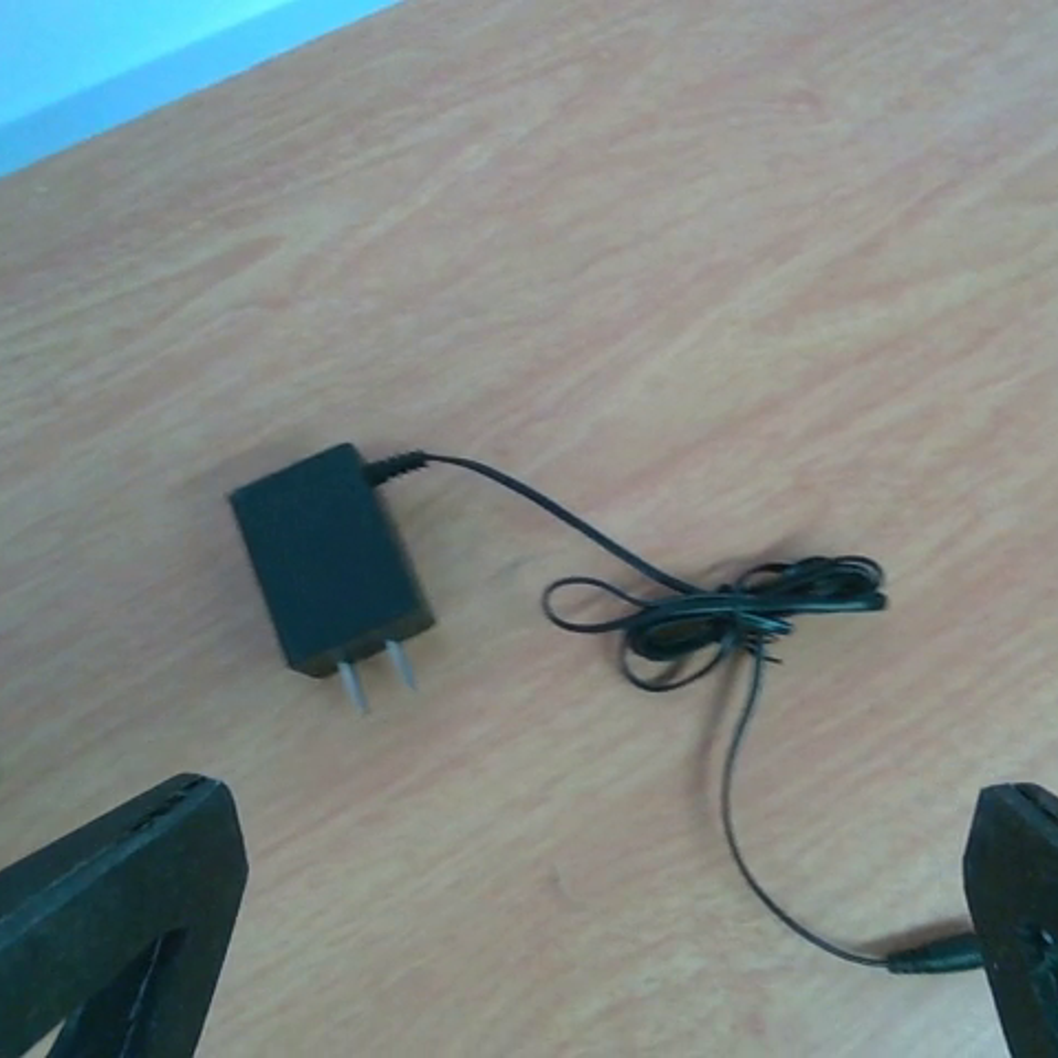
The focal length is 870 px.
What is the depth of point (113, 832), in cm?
7.7
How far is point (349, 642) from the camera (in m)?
0.205
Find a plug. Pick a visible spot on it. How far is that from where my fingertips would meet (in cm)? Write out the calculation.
Where the fingertips would meet: at (604, 828), depth: about 9.5 cm
Plug: at (333, 571), depth: about 21.0 cm
Ahead = object depth - fingertip depth = 21.0 - 9.5 = 11.5 cm
Right of the fingertips: about -6.5 cm
Down from the fingertips: about -2.2 cm
Straight-line distance = sqrt(ahead^2 + right^2 + down^2) = sqrt(11.5^2 + (-6.5)^2 + (-2.2)^2) = 13.4 cm
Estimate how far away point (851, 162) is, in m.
0.287
